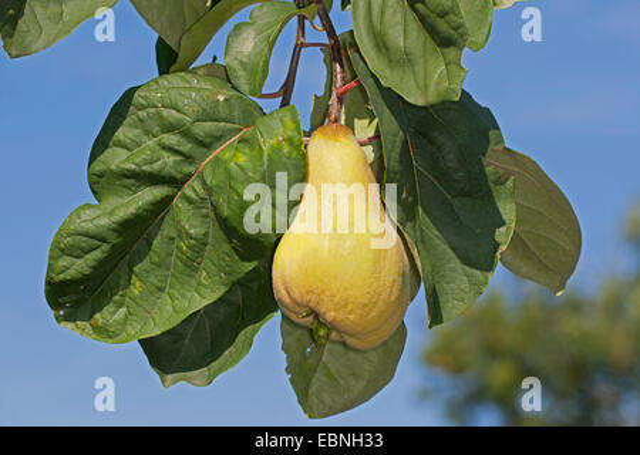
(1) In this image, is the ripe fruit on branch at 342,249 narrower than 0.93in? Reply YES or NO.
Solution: NO
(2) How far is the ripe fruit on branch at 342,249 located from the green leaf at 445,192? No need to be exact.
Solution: 3in
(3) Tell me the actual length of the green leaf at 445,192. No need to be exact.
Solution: 5in
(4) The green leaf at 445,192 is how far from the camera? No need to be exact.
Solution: 23in
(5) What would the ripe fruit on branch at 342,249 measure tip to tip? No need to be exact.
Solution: 4in
